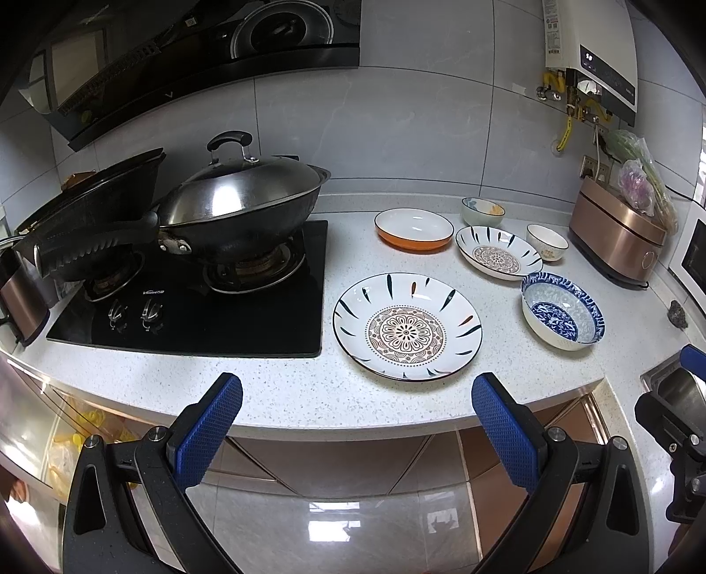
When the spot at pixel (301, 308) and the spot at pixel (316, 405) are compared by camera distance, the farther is the spot at pixel (301, 308).
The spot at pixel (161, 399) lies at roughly 0.29 m from the camera.
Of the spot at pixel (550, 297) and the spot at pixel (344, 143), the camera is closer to the spot at pixel (550, 297).
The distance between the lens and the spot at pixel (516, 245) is 0.57 m.
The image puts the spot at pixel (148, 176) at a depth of 0.38 m.
